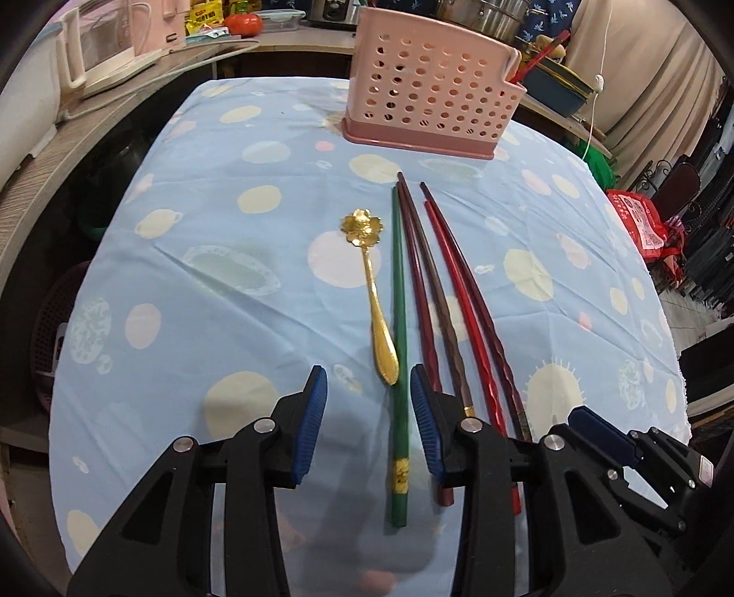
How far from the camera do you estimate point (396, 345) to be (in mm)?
160

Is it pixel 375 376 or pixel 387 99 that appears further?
pixel 387 99

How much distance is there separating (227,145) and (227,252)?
148 mm

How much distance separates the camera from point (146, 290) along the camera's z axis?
0.484 feet

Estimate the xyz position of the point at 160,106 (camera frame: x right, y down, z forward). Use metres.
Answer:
(-0.406, -0.375, 0.342)

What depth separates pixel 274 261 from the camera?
17.5 cm

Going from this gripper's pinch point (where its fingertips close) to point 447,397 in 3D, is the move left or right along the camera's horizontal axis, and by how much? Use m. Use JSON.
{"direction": "right", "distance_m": 0.029}

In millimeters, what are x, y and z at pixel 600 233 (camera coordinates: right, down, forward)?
(314, -86, 277)

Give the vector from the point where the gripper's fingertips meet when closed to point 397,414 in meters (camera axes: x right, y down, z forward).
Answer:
(0.016, 0.027, 0.010)

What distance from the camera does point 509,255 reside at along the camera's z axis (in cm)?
21.5

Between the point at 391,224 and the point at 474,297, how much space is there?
81mm

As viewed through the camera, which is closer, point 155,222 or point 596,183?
point 155,222

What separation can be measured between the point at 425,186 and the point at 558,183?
24.4 centimetres

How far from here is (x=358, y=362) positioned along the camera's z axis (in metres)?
0.153

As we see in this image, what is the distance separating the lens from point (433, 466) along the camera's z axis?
72 millimetres

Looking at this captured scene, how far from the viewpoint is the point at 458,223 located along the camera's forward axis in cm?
22.1

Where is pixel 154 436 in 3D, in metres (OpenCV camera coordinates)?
(-0.117, 0.076, 0.108)

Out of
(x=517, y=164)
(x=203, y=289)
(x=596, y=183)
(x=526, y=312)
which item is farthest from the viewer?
(x=596, y=183)

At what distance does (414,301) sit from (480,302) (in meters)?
0.048

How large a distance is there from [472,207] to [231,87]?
1.310 ft

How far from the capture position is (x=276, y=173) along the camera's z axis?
217mm

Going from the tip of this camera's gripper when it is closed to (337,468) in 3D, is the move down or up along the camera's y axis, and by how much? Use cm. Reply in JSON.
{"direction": "down", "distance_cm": 5.0}

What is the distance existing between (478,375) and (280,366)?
0.117 m

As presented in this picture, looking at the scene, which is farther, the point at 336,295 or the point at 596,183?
the point at 596,183

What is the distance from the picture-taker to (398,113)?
9.24 inches

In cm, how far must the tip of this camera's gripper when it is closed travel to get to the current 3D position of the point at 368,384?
2.1

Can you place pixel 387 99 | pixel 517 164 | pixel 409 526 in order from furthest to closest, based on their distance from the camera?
pixel 517 164, pixel 387 99, pixel 409 526
